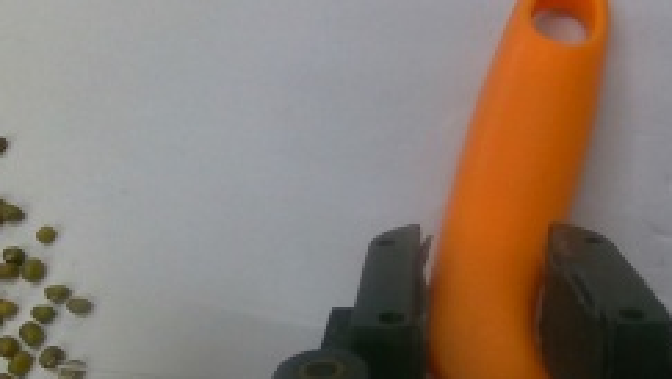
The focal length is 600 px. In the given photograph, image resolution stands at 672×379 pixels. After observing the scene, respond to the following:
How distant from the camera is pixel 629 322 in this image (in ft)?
0.213

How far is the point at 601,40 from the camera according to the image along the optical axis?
0.132 metres

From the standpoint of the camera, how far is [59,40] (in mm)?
197

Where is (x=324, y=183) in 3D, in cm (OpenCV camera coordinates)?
(-0.2, -0.1, 14.3)

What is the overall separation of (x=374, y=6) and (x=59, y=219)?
0.319ft

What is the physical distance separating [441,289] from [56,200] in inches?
4.48

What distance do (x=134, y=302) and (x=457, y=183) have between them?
0.082 metres

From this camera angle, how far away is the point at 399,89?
150mm

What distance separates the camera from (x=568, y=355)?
76 mm

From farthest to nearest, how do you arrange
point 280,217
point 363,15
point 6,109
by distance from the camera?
point 6,109, point 363,15, point 280,217

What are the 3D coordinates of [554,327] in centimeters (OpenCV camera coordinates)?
(3.1, 2.0, 8.2)

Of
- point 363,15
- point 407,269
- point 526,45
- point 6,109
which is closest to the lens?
point 407,269

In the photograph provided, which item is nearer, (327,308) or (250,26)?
(327,308)

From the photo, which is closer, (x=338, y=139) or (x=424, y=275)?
(x=424, y=275)

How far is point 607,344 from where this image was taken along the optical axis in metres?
0.066

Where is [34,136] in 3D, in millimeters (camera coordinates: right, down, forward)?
(-80, -14, 178)

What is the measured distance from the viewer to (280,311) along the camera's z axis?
0.130 metres

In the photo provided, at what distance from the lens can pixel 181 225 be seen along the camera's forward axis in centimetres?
14.9

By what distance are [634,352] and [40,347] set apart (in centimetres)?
12.8

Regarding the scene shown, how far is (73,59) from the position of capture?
0.625 ft

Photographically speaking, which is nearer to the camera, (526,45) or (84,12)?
(526,45)

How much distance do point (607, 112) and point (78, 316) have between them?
0.129 m
